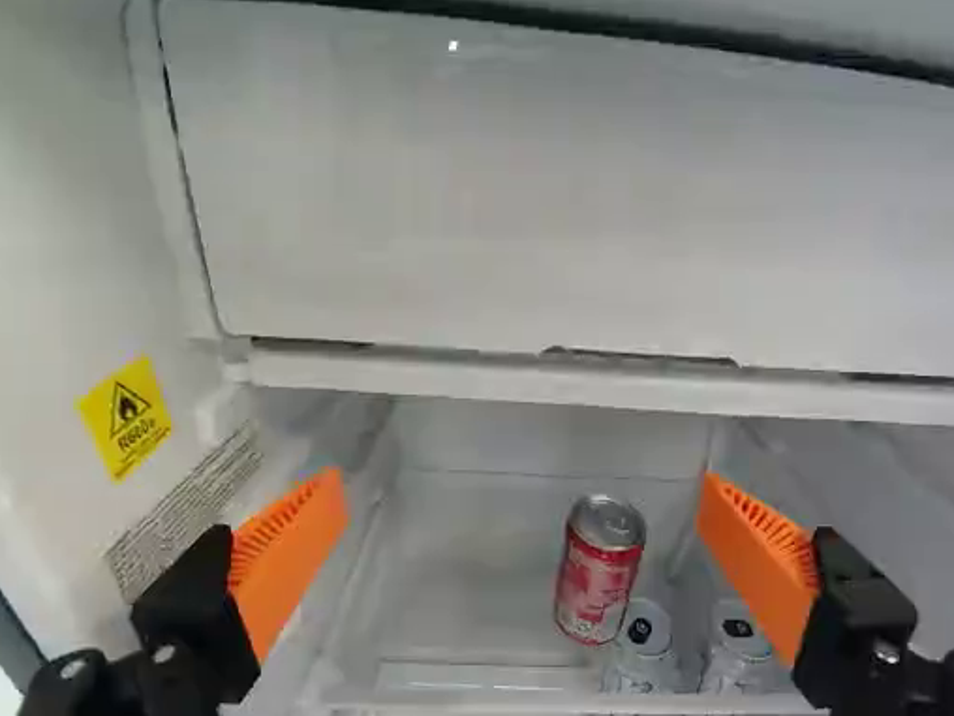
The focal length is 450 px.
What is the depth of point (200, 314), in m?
0.168
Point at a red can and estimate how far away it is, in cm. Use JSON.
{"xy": [598, 577], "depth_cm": 31.2}
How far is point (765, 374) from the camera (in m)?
0.197
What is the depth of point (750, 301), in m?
0.173
